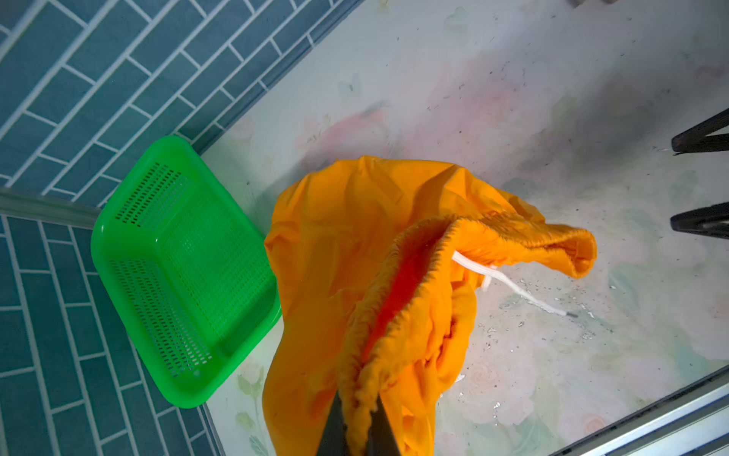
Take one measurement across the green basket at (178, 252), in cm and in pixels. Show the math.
True size ≈ 26.7 cm
Edges: (121, 318), (247, 218)
Apparent size = √((247 - 121)² + (318 - 218)²) = 161 px
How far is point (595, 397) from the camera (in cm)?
31.8
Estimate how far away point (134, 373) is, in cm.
45.2
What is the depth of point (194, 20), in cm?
37.8
